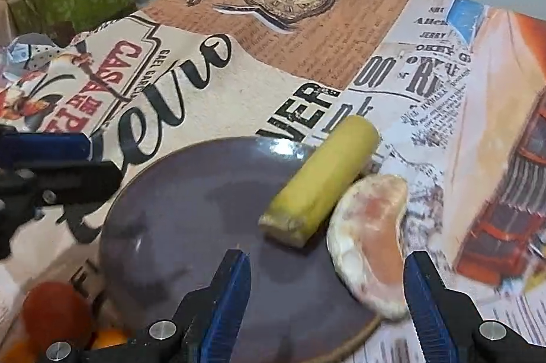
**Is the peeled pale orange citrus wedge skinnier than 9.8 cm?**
Yes

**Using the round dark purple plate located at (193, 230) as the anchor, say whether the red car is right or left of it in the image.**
Right

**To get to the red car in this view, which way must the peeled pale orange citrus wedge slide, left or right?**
Right

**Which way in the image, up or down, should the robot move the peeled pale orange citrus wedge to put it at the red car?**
Up

